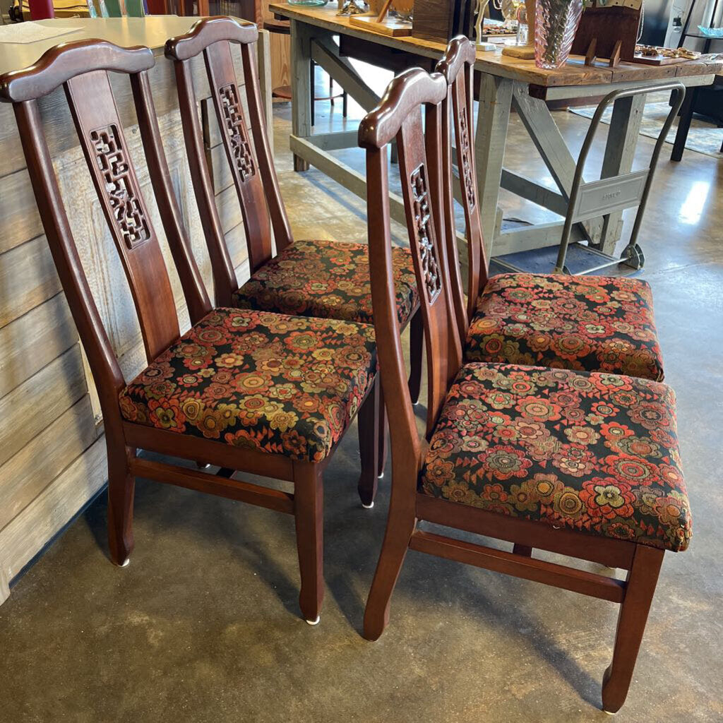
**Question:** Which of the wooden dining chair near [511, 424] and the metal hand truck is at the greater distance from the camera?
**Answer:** The metal hand truck.

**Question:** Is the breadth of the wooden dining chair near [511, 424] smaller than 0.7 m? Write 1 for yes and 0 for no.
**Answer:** 1

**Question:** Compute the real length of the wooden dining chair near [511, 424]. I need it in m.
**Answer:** Estimated 1.14 m.

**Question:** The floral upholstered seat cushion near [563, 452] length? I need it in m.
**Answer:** My estimate is 0.46 m.

